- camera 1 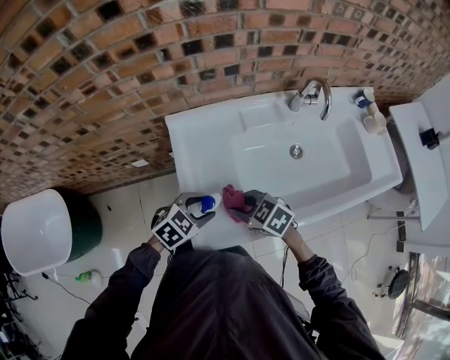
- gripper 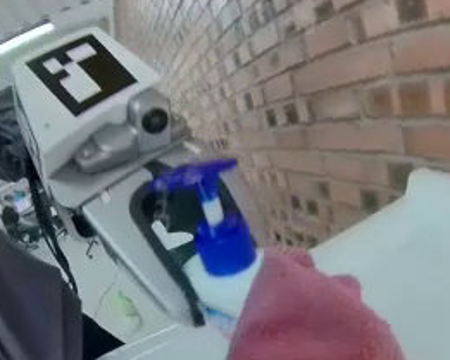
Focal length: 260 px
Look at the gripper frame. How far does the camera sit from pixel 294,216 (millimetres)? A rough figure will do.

780

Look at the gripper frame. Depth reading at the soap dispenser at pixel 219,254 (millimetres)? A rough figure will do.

116

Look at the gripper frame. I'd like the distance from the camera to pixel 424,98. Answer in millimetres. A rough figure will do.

312

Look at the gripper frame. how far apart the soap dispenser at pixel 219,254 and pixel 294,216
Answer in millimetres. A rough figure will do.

702

